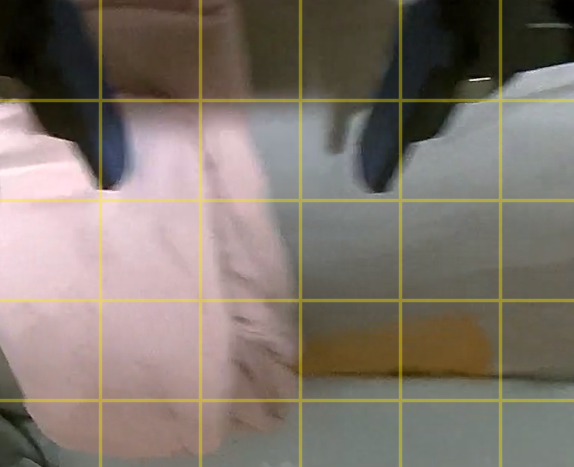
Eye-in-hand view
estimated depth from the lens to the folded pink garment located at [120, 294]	0.130 m
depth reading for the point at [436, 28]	0.075 m
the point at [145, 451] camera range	0.178 m
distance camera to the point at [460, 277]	0.207 m
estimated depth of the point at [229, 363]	0.141 m
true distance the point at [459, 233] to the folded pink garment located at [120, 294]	0.135 m
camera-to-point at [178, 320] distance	0.133 m
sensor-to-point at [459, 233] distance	0.189 m
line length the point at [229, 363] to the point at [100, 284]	0.046 m
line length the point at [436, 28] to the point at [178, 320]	0.101 m
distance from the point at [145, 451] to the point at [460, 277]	0.159 m
